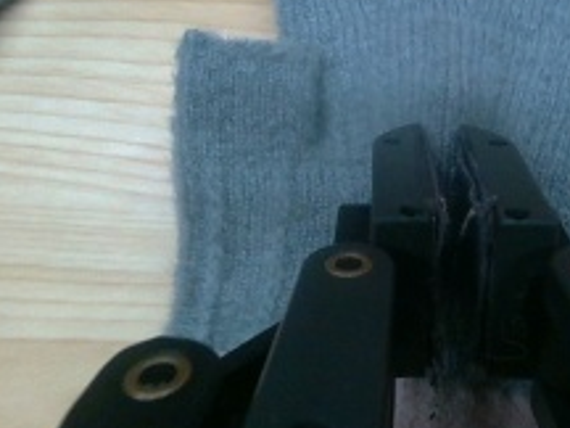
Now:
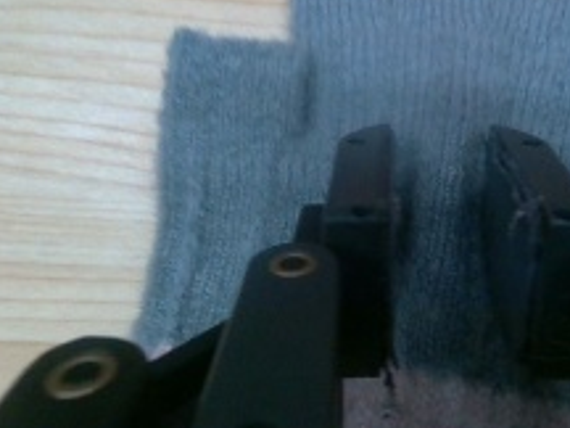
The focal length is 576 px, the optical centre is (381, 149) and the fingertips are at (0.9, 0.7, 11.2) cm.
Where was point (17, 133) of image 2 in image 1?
[67, 151]
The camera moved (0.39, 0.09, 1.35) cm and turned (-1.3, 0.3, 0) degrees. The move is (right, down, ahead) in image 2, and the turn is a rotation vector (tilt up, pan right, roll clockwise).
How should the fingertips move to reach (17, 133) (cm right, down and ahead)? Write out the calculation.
Match in image 1: (67, 151)
Lens distortion: small
With the camera's turn undone = (67, 151) rotated by (1.3, -0.3, 0) degrees = (63, 138)
Parallax in x = 63 − 17 = 46 px
Pixels from centre = 63 − 381 = -318 px
Depth = (focal length × move right − pixels from centre × move ahead) / parallax = (576 × 0.39 − (-318) × 1.35) / 46 = (224.64 − (-429.3)) / 46 = 653.94 / 46 = 14.2 cm
Right of the camera = (x − centre x) × depth / focal length = (17 − 381) × 14.2 / 576 = -9.0 cm
Down from the camera = (y − centre y) × depth / focal length = (133 − 149) × 14.2 / 576 = -0.4 cm
From the fingertips = (right, down, depth) − fingertips = (-9.0, -0.4, 14.2) − (0.9, 0.7, 11.2) = (-9.9, -1.1, 3.0) cm
Would the fingertips close on that exact spot? no
